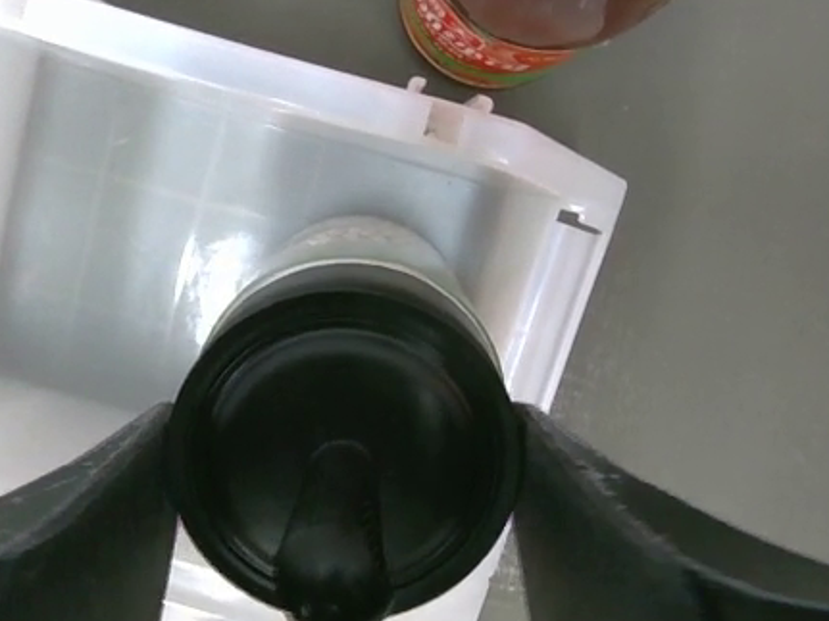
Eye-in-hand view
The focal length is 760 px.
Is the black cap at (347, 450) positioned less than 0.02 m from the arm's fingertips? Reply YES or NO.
NO
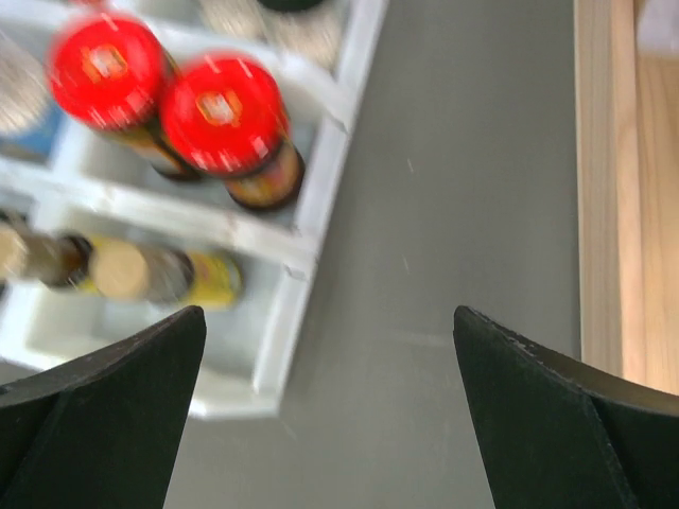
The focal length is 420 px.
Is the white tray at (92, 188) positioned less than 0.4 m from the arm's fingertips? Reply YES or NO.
YES
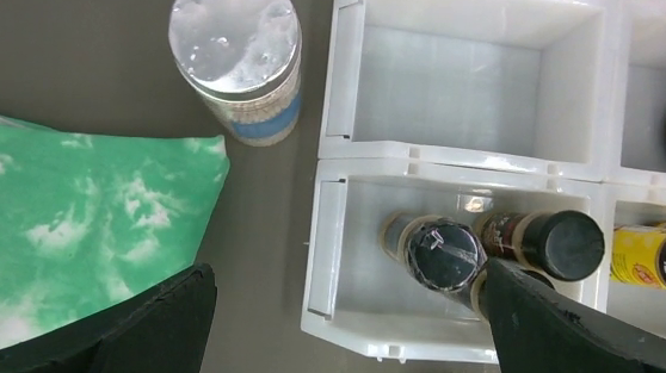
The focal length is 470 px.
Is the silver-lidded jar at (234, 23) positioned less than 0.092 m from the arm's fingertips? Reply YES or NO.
NO
